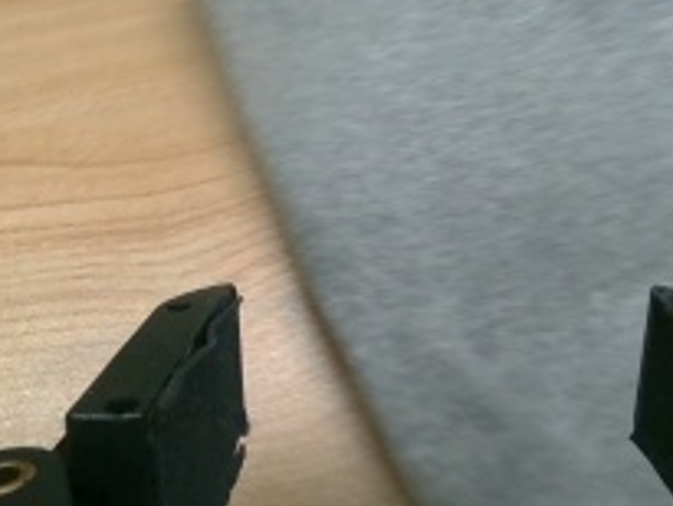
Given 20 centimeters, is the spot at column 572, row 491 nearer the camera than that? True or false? True.
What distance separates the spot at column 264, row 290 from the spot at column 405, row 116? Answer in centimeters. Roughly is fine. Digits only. 5
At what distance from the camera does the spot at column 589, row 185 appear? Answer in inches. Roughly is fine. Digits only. 6
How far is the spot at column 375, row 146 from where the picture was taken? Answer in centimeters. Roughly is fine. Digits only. 16
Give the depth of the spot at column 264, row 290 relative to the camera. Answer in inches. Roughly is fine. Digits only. 5
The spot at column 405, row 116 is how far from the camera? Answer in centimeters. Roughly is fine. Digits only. 16
